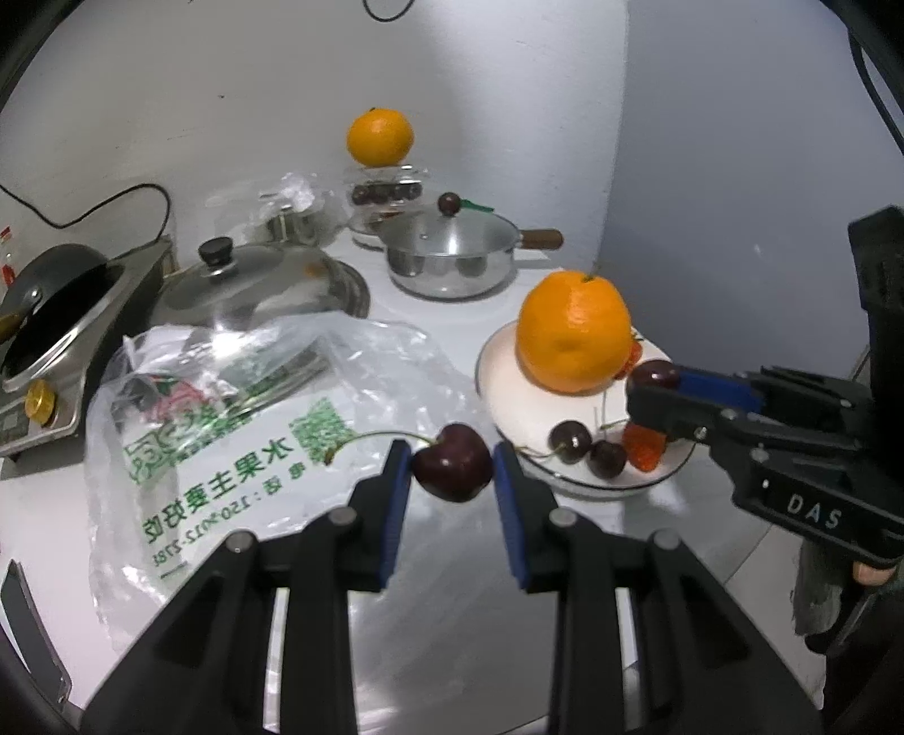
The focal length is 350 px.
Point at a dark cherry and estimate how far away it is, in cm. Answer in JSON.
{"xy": [452, 470], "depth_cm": 10.9}
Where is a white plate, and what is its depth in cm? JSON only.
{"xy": [570, 481], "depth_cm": 18.6}
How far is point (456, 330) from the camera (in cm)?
34.9
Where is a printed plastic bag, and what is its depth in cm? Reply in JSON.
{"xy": [237, 453], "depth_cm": 22.8}
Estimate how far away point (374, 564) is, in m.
0.07
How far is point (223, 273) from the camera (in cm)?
30.6
